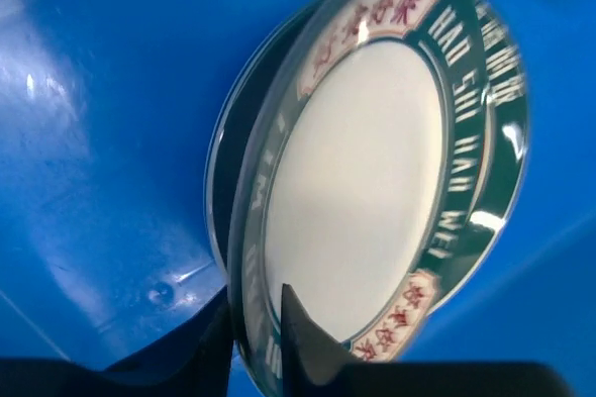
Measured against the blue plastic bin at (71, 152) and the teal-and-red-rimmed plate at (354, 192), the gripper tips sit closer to the teal-and-red-rimmed plate.
